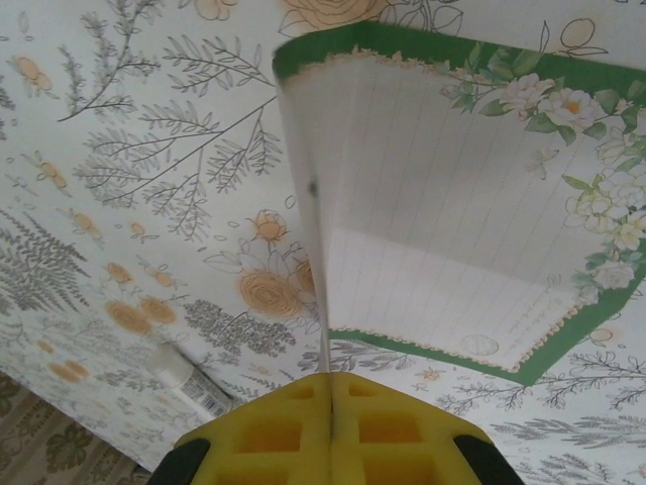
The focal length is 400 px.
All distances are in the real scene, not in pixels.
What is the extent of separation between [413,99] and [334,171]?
1.74 inches

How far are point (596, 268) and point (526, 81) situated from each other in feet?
0.282

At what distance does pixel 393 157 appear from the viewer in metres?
0.155

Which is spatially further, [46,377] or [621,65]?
[46,377]

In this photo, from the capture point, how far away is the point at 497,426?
259 millimetres

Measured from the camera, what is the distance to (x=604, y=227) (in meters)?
0.150

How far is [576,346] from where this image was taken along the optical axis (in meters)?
0.193

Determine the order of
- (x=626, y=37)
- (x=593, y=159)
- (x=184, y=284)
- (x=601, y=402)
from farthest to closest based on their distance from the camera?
(x=184, y=284) > (x=601, y=402) > (x=593, y=159) > (x=626, y=37)

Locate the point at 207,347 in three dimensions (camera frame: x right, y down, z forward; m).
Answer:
(-0.092, 0.081, 0.305)

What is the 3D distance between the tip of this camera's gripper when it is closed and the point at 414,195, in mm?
96

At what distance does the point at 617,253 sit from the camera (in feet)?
0.507

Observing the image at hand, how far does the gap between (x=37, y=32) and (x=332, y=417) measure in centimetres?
20.2

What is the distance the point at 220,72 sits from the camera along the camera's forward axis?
156 millimetres

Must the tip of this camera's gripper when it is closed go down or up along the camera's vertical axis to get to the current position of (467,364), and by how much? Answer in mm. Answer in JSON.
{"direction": "down", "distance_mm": 35}

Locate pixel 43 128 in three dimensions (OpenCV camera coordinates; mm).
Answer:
(-149, -60, 206)

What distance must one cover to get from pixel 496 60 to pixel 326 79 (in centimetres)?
5.8

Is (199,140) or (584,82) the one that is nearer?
(584,82)

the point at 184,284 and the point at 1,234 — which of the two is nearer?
the point at 184,284

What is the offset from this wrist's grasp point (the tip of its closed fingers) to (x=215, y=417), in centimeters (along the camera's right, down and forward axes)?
(-9.6, 11.5, 24.3)

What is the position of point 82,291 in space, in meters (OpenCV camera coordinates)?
(-0.193, 0.039, 0.309)

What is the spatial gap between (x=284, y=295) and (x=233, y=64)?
0.431ft

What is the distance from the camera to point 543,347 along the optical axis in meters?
0.199

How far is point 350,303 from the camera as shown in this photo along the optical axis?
8.64 inches

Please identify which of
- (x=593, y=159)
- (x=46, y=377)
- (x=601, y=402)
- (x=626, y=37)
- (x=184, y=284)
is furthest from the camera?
(x=46, y=377)

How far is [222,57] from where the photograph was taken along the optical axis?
152 millimetres

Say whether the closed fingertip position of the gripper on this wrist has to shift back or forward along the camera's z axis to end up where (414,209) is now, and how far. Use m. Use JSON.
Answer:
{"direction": "forward", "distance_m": 0.075}

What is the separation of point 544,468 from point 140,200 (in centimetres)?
32.1
